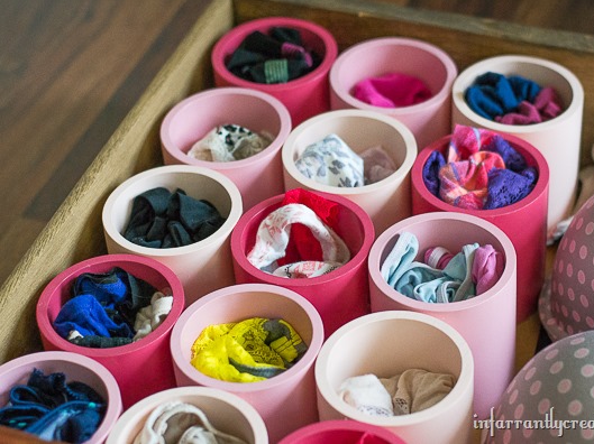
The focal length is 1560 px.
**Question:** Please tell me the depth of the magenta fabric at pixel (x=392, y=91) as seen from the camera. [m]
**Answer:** about 1.183 m

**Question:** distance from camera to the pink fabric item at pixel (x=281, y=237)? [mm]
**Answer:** about 1010 mm

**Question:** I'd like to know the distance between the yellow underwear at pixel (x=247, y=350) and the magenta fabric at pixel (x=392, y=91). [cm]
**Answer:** about 30.5 cm

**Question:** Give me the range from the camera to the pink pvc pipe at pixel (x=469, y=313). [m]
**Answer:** about 0.945 m

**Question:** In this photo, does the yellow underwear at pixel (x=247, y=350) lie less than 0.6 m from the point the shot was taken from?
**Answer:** no

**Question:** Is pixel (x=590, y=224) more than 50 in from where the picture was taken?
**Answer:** no

